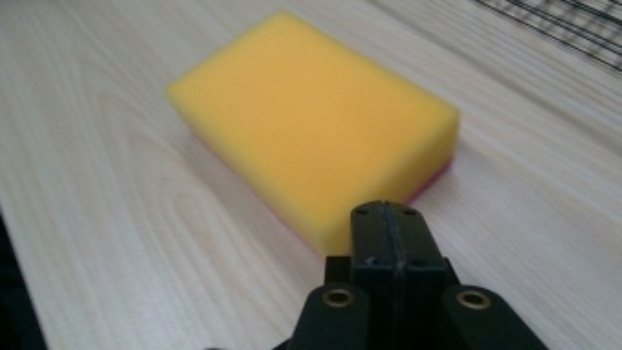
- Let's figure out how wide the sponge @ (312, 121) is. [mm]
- I'd say 68 mm.
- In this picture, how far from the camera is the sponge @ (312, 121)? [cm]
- Roughly 14.8 cm from the viewpoint.
